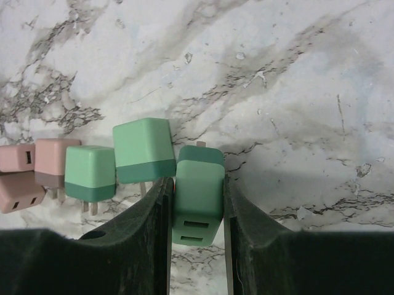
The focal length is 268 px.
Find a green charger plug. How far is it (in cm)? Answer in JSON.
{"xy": [197, 197], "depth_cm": 13.5}
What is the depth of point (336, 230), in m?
0.162
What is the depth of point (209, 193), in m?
0.137
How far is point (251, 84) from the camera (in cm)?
17.6
